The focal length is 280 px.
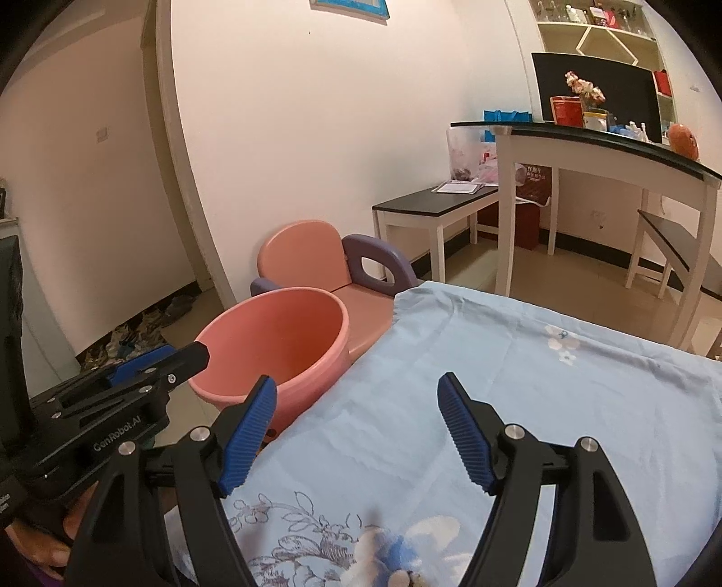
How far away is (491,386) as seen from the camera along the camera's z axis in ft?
0.820

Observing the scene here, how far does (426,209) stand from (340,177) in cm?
33.7

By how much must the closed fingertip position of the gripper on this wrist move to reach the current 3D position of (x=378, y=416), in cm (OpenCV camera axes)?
(1.7, 6.5, 11.4)

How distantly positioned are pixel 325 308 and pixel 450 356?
0.606 feet

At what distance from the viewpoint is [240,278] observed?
0.810 metres

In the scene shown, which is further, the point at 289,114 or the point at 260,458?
the point at 289,114

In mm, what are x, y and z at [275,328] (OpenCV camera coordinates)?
(-136, 35, 441)

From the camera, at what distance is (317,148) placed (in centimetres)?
83.7

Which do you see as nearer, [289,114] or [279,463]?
[279,463]

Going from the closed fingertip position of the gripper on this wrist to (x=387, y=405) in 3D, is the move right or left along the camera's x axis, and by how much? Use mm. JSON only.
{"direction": "right", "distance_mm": 26}

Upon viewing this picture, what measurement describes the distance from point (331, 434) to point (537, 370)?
0.222 metres

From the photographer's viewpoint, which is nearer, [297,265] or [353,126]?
[297,265]

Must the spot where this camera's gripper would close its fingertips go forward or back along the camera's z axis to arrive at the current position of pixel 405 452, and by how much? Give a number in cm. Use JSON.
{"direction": "forward", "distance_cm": 8.1}

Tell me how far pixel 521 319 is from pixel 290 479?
30.6cm

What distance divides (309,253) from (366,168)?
0.460 meters

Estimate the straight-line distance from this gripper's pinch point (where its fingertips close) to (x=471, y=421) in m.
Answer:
0.060

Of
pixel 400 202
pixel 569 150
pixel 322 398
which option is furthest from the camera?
pixel 400 202

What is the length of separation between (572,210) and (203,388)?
1992mm

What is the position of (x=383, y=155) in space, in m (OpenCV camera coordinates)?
(0.103, -0.639, 1.047)

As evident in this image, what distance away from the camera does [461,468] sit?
18.7cm

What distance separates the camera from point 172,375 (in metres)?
0.125

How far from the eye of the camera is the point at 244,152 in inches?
26.80

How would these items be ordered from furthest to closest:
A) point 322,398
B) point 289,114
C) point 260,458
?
point 289,114 > point 322,398 > point 260,458

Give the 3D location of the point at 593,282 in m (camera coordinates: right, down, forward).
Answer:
(1.298, -0.136, 1.129)

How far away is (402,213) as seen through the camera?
1.001 metres

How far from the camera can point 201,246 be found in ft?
2.831

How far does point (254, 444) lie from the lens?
8.6cm
